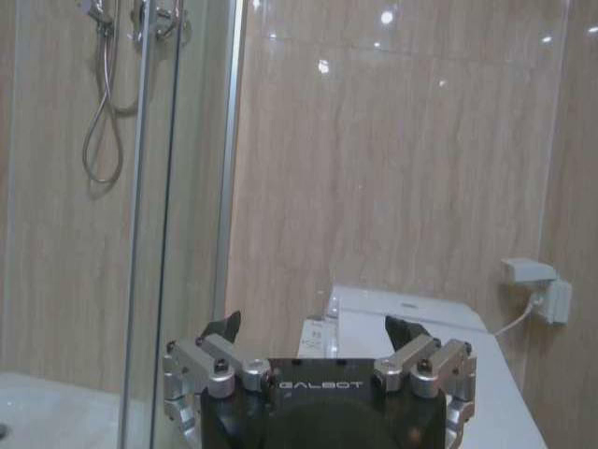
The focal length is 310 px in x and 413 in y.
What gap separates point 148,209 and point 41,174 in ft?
2.09

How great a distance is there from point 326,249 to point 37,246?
913 millimetres

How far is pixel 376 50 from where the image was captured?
36.67 inches

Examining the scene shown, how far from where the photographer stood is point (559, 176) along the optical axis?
89.0 centimetres

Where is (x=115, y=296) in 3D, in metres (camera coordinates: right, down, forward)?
(-0.584, 0.156, 0.954)

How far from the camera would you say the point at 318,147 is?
3.084 ft

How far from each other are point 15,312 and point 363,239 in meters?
1.13

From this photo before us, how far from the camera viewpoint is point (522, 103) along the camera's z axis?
900 mm

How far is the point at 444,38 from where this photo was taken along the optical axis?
3.014ft

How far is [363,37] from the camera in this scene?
93.4 cm

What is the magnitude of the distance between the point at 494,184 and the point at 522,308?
28.9 cm

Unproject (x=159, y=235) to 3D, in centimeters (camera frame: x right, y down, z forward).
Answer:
(-27.9, 0.8, 59.8)

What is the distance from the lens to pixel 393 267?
36.24 inches

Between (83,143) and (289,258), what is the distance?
0.69 m

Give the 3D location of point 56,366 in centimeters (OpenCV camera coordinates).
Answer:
(-79.0, 33.0, 98.0)

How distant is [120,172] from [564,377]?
4.517ft

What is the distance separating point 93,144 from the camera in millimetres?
928

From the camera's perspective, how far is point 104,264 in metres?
0.95
